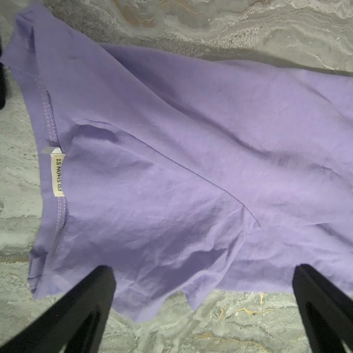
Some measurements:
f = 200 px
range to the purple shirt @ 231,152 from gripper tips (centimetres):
12.3
